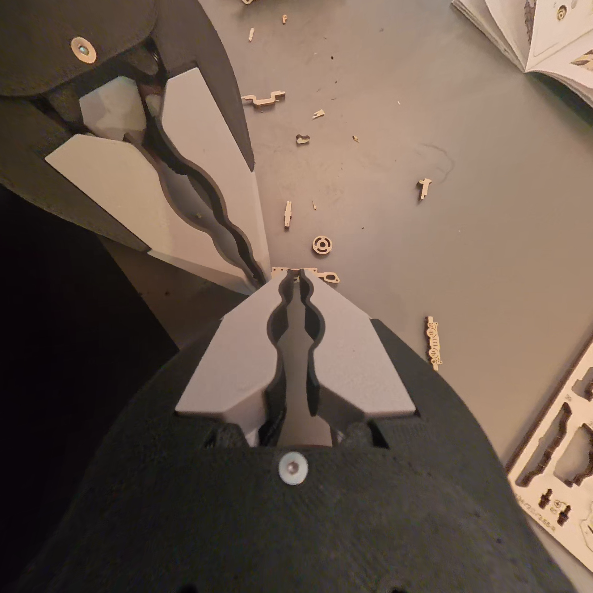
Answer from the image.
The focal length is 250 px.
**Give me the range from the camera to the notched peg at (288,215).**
It's roughly 0.165 meters from the lens.

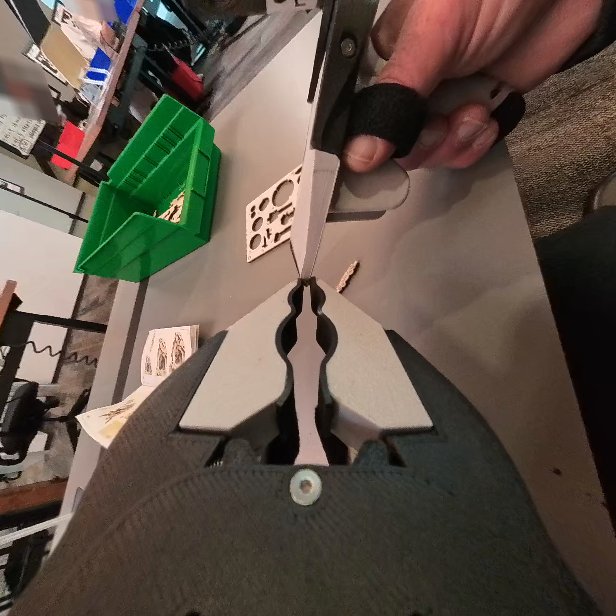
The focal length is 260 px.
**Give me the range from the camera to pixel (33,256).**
It's roughly 3.476 meters from the lens.

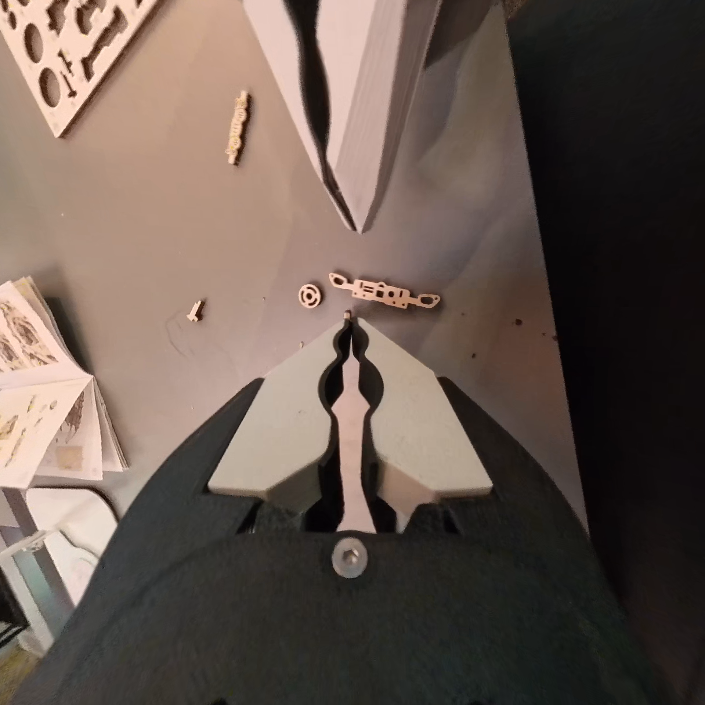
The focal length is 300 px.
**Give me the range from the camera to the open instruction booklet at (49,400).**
It's roughly 0.257 meters from the lens.

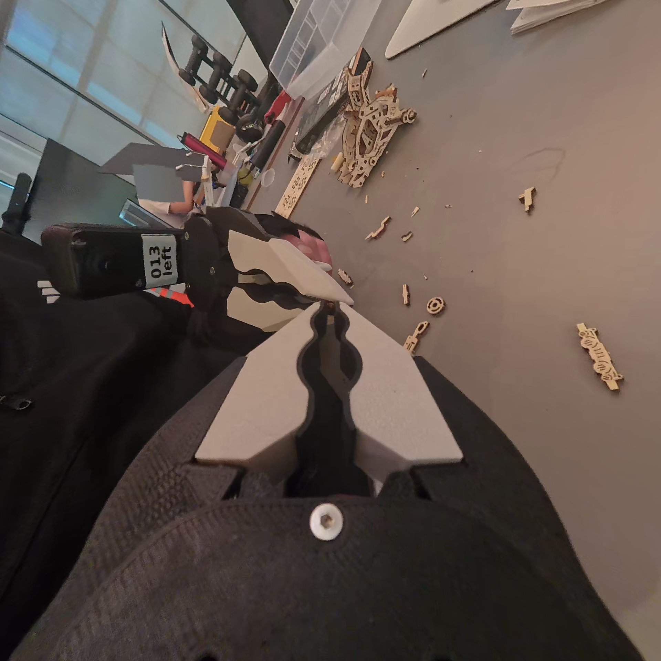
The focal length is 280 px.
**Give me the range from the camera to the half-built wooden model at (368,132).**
It's roughly 0.325 meters from the lens.

